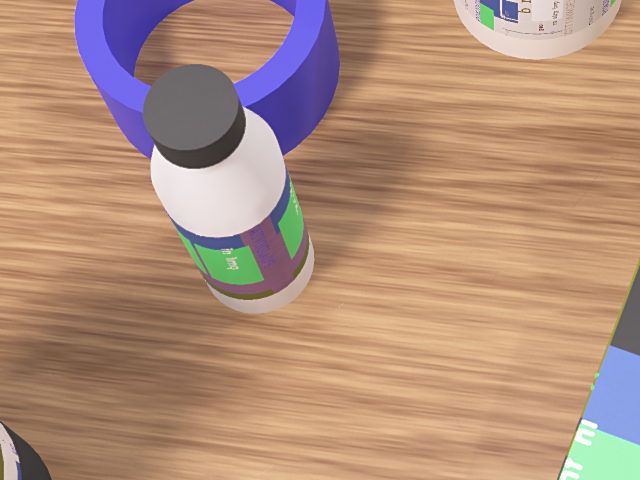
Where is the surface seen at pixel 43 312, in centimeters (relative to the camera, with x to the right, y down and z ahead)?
(-10.8, 2.8, 53.2)

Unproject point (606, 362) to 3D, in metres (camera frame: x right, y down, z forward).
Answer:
(0.090, 0.038, 0.427)

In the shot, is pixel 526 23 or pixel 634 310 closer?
pixel 634 310

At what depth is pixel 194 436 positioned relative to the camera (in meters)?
0.504

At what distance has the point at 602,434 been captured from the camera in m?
0.418

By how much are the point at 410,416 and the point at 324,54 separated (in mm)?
143

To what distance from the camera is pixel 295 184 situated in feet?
1.770

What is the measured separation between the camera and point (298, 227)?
19.19 inches

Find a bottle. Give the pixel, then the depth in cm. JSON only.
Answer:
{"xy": [227, 190], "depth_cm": 43.2}

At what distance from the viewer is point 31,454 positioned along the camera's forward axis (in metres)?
0.491

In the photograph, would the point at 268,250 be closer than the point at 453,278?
Yes

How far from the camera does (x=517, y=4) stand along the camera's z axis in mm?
514

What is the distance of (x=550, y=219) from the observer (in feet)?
1.705

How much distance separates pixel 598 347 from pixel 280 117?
0.147 meters

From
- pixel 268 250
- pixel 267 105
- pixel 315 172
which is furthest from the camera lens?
pixel 315 172

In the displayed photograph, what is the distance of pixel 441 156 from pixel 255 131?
0.122 meters

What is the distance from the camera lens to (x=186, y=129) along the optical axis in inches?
16.23

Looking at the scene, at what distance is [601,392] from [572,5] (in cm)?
16.5
